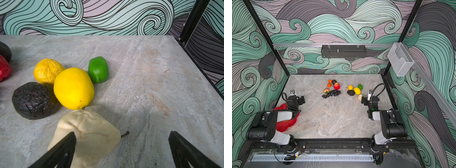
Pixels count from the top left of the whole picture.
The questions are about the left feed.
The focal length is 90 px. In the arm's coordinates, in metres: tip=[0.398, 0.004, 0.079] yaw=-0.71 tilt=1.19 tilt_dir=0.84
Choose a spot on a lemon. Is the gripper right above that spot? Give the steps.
Lemon: at (73, 87)
Where the gripper would land: (119, 149)
Gap right in the picture ~ -0.080 m
Gap up in the picture ~ 0.075 m
Picture right, in the arm's axes = (cos(yaw), sin(yaw)) = (cos(-0.71), sin(-0.71)) = (0.758, -0.652)
Picture up, in the arm's axes = (-sin(yaw), cos(yaw)) = (0.652, 0.758)
Move = gap right * picture right + gap up * picture up = -0.080 * (0.758, -0.652) + 0.075 * (0.652, 0.758) = (-0.012, 0.109) m
Target = tip + move = (0.398, 0.004) + (-0.012, 0.109) = (0.386, 0.113) m
Length of the move = sqrt((-0.012)**2 + 0.109**2) = 0.110 m
Lined up (within 0.02 m)? 0.110 >= 0.02, so no
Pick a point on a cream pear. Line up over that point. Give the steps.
Cream pear: at (91, 136)
Where the gripper would land: (119, 149)
Gap right in the picture ~ -0.034 m
Gap up in the picture ~ 0.004 m
Picture right, in the arm's axes = (cos(yaw), sin(yaw)) = (cos(-0.71), sin(-0.71)) = (0.758, -0.652)
Picture up, in the arm's axes = (-sin(yaw), cos(yaw)) = (0.652, 0.758)
Move = gap right * picture right + gap up * picture up = -0.034 * (0.758, -0.652) + 0.004 * (0.652, 0.758) = (-0.023, 0.025) m
Target = tip + move = (0.398, 0.004) + (-0.023, 0.025) = (0.375, 0.029) m
Length of the move = sqrt((-0.023)**2 + 0.025**2) = 0.034 m
Lined up to begin with (within 0.02 m)? 0.034 >= 0.02, so no
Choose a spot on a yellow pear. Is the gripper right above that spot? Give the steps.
Yellow pear: at (46, 70)
Where the gripper would land: (119, 149)
Gap right in the picture ~ -0.152 m
Gap up in the picture ~ 0.121 m
Picture right, in the arm's axes = (cos(yaw), sin(yaw)) = (cos(-0.71), sin(-0.71)) = (0.758, -0.652)
Picture up, in the arm's axes = (-sin(yaw), cos(yaw)) = (0.652, 0.758)
Move = gap right * picture right + gap up * picture up = -0.152 * (0.758, -0.652) + 0.121 * (0.652, 0.758) = (-0.036, 0.191) m
Target = tip + move = (0.398, 0.004) + (-0.036, 0.191) = (0.362, 0.195) m
Length of the move = sqrt((-0.036)**2 + 0.191**2) = 0.194 m
Lined up (within 0.02 m)? 0.194 >= 0.02, so no
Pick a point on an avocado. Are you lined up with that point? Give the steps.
Avocado: at (33, 100)
Where the gripper would land: (119, 149)
Gap right in the picture ~ -0.136 m
Gap up in the picture ~ 0.054 m
Picture right, in the arm's axes = (cos(yaw), sin(yaw)) = (cos(-0.71), sin(-0.71)) = (0.758, -0.652)
Picture up, in the arm's axes = (-sin(yaw), cos(yaw)) = (0.652, 0.758)
Move = gap right * picture right + gap up * picture up = -0.136 * (0.758, -0.652) + 0.054 * (0.652, 0.758) = (-0.068, 0.130) m
Target = tip + move = (0.398, 0.004) + (-0.068, 0.130) = (0.330, 0.134) m
Length of the move = sqrt((-0.068)**2 + 0.130**2) = 0.147 m
Lined up (within 0.02 m)? 0.147 >= 0.02, so no
